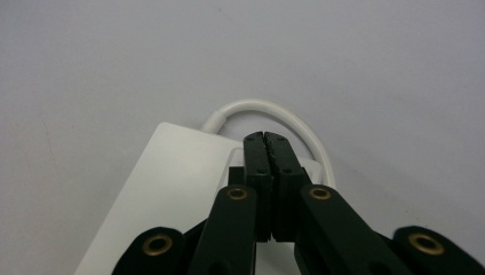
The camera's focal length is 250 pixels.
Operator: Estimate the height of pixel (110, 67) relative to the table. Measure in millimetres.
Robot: 0 mm
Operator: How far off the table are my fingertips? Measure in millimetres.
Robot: 29 mm
